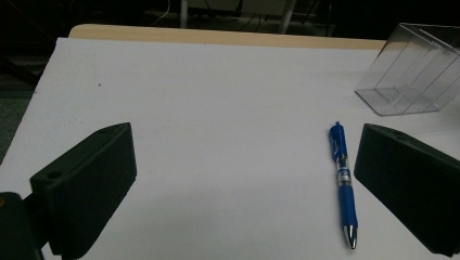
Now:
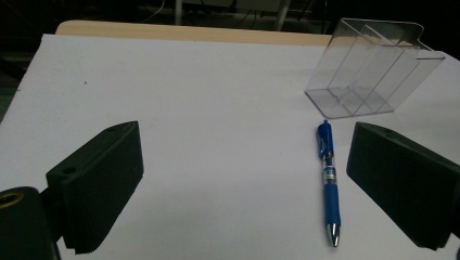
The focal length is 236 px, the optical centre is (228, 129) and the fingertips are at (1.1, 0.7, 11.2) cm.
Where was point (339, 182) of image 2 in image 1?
[354, 184]
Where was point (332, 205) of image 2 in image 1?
[348, 207]
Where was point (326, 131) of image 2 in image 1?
[338, 133]
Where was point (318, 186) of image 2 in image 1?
[333, 188]
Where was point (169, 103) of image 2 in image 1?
[182, 105]
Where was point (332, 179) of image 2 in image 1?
[347, 181]
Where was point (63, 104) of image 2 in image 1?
[79, 106]
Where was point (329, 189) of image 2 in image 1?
[344, 190]
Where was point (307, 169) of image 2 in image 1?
[322, 171]
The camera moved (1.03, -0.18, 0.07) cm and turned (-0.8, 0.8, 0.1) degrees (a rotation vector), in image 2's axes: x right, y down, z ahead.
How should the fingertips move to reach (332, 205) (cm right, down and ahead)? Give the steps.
Same point in image 1: (348, 207)
Lens distortion: small, but the shift is too small to rely on once the turn is undone
Depth: about 19.8 cm
Right of the camera = (x - centre x) * depth / focal length = (332 - 228) * 19.8 / 236 = 8.7 cm
Down from the camera = (y - centre y) * depth / focal length = (205 - 129) * 19.8 / 236 = 6.4 cm
Offset = (right, down, depth) - fingertips = (8.7, 6.4, 19.8) - (1.1, 0.7, 11.2) = (7.6, 5.7, 8.6) cm
Between the fingers? no
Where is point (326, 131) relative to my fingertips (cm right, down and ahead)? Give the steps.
Same point in image 1: (338, 133)
Lens distortion: small
With the camera's turn undone = (338, 133) rotated by (0.8, -0.8, -0.1) degrees = (334, 130)
Disparity in x = 334 - 326 = 8 px, too small to triangulate
Depth: about 26.0 cm
Right of the camera = (x - centre x) * depth / focal length = (326 - 228) * 26.0 / 236 = 10.8 cm
Down from the camera = (y - centre y) * depth / focal length = (131 - 129) * 26.0 / 236 = 0.2 cm
Offset = (right, down, depth) - fingertips = (10.8, 0.2, 26.0) - (1.1, 0.7, 11.2) = (9.7, -0.5, 14.8) cm
Between the fingers? no
